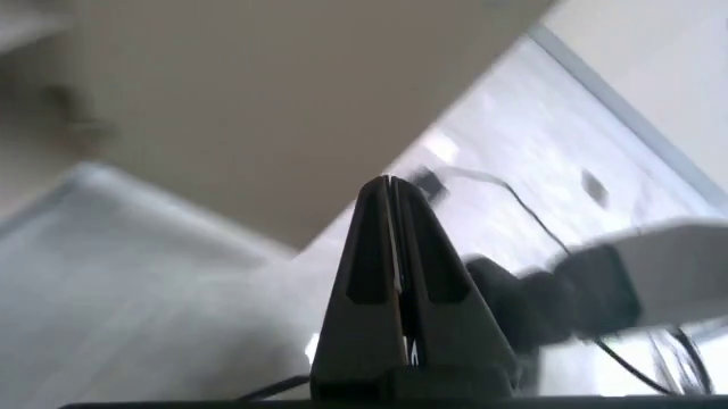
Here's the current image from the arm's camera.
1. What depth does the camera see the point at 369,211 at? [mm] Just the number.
95
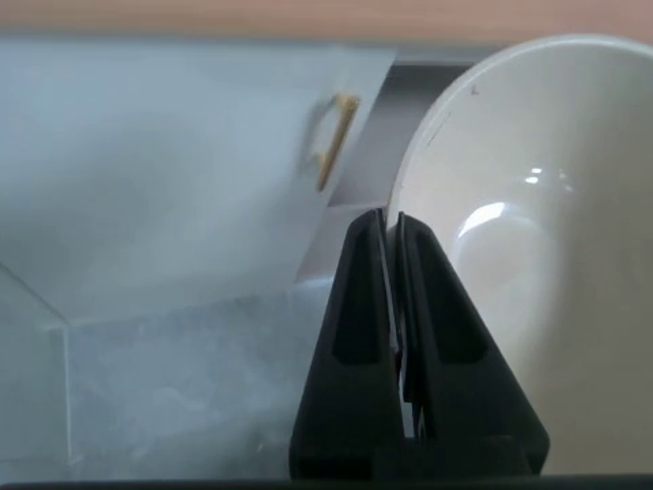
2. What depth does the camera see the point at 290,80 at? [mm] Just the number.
322
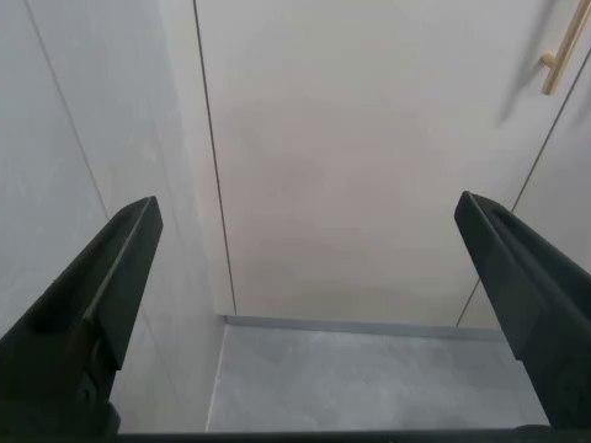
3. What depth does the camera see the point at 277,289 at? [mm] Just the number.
645
